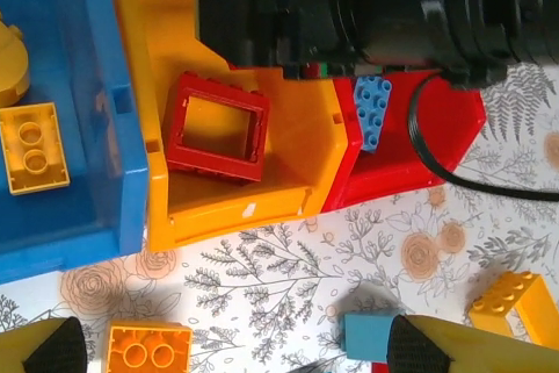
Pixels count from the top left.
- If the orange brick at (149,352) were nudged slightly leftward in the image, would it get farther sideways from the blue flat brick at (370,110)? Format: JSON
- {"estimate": "yes"}
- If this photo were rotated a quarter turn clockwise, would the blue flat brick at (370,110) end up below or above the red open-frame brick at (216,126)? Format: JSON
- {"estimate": "below"}
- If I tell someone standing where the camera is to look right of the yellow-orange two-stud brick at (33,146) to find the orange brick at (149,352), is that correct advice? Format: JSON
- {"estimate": "yes"}
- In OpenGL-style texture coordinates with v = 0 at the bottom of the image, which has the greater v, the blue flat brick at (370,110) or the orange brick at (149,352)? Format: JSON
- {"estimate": "the blue flat brick"}
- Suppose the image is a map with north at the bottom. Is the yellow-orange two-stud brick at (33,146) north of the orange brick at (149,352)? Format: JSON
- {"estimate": "no"}
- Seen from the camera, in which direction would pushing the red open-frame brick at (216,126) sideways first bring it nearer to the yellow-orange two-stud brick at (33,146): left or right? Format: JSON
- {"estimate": "left"}
